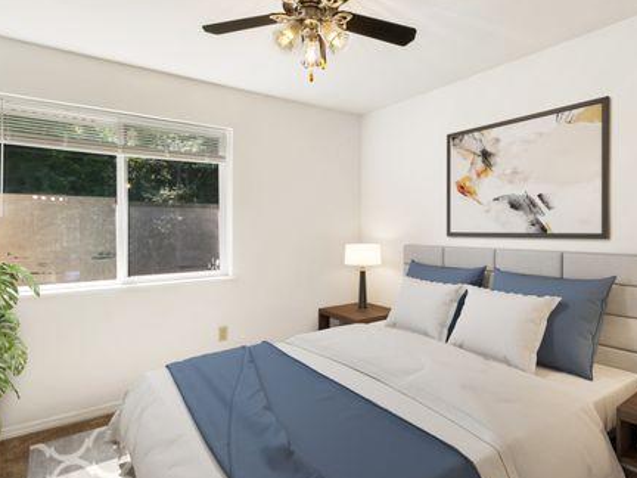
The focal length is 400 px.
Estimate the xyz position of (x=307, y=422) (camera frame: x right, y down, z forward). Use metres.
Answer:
(-0.04, 0.71, 1.58)

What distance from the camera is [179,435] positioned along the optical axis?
163 cm

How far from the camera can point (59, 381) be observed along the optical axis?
9.45 ft

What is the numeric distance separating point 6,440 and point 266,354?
180 centimetres

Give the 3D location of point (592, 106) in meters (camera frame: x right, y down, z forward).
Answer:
(1.65, -0.79, 2.28)

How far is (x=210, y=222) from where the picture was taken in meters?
3.58

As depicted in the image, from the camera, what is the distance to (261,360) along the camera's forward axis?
224cm

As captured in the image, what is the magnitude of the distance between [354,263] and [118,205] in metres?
1.94

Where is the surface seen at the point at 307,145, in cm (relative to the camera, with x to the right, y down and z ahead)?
(-9, -89, 388)

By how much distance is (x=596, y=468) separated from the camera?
155 cm

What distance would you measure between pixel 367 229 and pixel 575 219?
2.05 metres

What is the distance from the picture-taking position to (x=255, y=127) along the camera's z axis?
3.60 m

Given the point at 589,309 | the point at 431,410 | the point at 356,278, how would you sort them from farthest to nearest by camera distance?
the point at 356,278 → the point at 589,309 → the point at 431,410

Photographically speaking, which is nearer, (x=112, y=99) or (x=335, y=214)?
(x=112, y=99)

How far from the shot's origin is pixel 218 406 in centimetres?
177

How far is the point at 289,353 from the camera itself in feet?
7.93

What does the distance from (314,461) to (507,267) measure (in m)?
1.97

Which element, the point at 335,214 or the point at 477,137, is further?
the point at 335,214

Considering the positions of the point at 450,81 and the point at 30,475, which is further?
the point at 450,81

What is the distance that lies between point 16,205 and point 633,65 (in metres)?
3.89

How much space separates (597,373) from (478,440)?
1.12 metres

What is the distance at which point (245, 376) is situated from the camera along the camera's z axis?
2005mm

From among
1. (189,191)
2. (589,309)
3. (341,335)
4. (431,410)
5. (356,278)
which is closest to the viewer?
(431,410)
